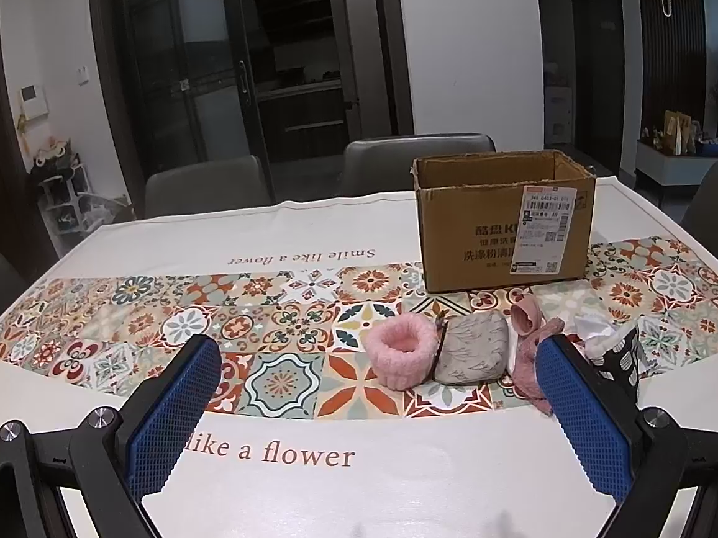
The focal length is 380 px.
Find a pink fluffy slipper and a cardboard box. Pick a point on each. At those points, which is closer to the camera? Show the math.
Pink fluffy slipper: at (408, 337), depth: about 39.5 cm
Cardboard box: at (477, 239), depth: about 46.8 cm
Depths: 39.5 < 46.8
Closer: pink fluffy slipper
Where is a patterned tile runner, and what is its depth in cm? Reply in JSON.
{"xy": [287, 332], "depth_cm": 47.4}
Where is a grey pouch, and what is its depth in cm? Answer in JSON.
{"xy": [474, 349], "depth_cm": 38.6}
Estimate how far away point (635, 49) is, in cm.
203.1
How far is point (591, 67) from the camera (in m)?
2.818
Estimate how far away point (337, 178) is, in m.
3.138
